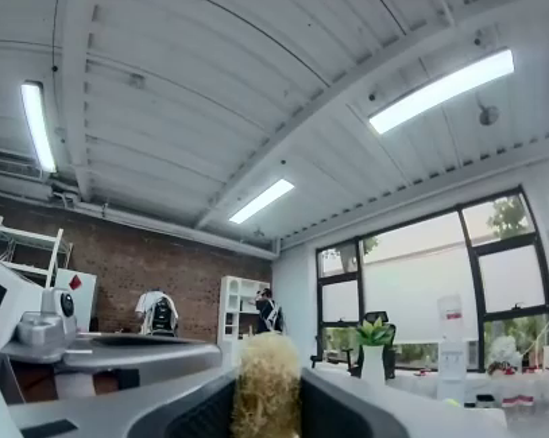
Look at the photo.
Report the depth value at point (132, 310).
260.4 centimeters

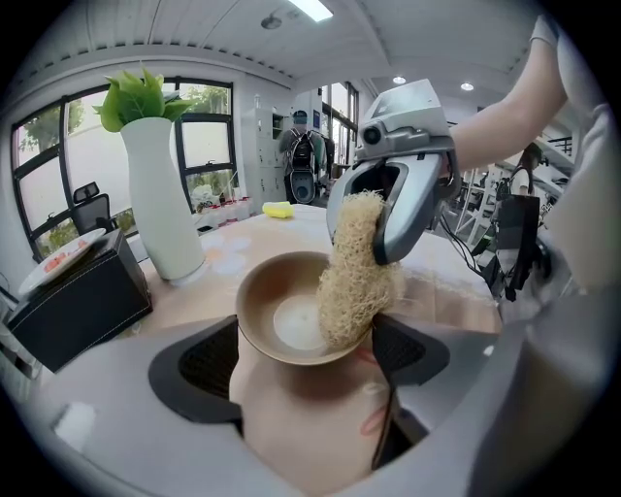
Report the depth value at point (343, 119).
468.3 centimeters

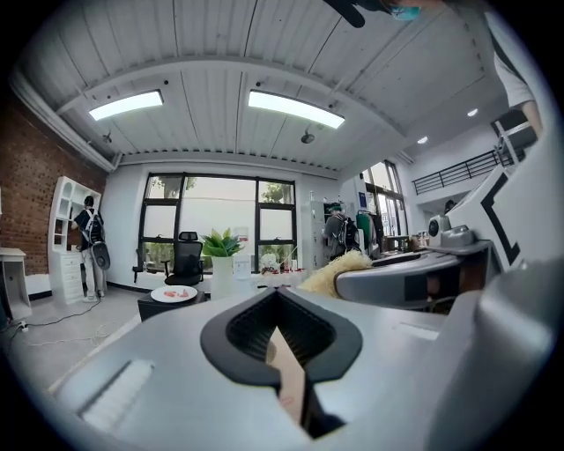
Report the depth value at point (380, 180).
481.0 centimeters

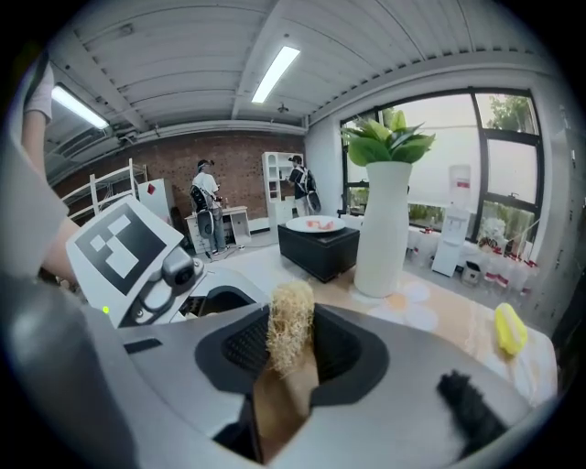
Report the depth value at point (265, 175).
307.8 centimeters

